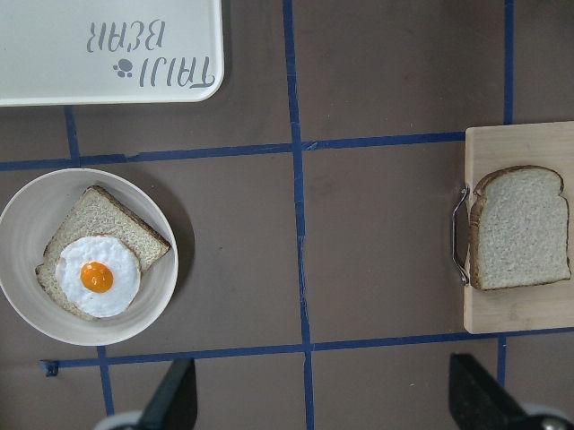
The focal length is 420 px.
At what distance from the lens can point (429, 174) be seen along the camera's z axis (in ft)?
1.537

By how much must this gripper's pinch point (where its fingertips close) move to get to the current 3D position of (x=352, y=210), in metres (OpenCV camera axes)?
(0.061, -0.062, 0.313)

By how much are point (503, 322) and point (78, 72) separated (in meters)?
0.549

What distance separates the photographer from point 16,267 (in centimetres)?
46.1

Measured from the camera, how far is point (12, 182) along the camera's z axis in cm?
46.1

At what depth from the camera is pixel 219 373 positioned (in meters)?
0.500

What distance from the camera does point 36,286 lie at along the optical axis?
0.468 meters

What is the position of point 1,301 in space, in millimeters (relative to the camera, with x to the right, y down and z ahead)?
(-333, 100, 481)

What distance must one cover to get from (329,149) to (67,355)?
1.282 feet

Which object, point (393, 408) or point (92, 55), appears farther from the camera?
point (393, 408)

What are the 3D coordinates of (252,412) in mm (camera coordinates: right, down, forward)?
(-44, 241, 509)

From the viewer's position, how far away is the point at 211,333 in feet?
1.615

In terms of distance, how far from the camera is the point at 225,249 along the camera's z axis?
477mm

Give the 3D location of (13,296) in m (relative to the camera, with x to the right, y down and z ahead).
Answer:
(-0.302, 0.090, 0.455)

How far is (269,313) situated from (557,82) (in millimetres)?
412

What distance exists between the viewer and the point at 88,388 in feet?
1.640

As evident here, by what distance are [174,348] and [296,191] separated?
0.235 meters

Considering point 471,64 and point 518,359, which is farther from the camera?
point 518,359

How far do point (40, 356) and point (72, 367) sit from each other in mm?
39

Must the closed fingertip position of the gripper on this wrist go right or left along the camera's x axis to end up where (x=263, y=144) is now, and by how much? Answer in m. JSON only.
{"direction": "left", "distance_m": 0.040}

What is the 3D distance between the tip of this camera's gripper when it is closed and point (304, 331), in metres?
0.343

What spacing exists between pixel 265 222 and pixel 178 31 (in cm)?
22.3

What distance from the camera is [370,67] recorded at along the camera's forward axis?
44.9 cm

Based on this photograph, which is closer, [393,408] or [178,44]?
[178,44]

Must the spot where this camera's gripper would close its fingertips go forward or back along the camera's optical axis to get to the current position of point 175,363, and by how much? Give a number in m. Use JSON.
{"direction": "back", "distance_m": 0.019}
